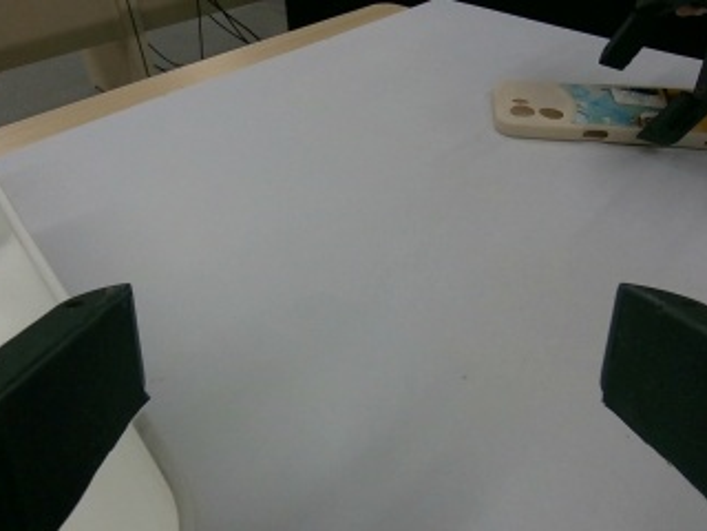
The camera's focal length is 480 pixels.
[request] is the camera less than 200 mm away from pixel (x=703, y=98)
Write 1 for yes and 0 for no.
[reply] 0
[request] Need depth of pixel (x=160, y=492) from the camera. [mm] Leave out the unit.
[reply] 175
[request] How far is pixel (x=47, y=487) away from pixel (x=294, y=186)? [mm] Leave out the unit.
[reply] 274
